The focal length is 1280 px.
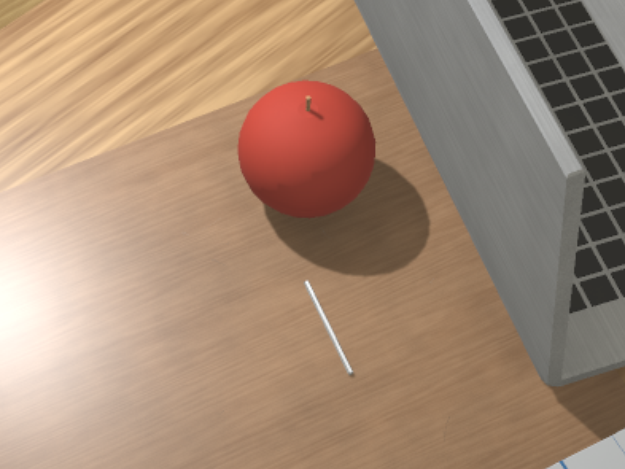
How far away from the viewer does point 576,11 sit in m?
0.81

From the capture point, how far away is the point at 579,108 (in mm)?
772

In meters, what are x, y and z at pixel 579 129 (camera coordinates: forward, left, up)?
(0.765, -0.159, 0.063)

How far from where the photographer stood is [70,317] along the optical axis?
70.1 cm

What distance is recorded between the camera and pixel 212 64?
805mm

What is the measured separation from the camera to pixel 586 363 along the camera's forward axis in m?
0.68

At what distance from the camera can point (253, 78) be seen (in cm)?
80.0

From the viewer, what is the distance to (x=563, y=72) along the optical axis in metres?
0.79

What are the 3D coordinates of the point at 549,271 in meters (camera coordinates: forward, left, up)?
(0.581, -0.108, -0.017)

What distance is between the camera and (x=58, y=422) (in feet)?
2.19

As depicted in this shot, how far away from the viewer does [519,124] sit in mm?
541
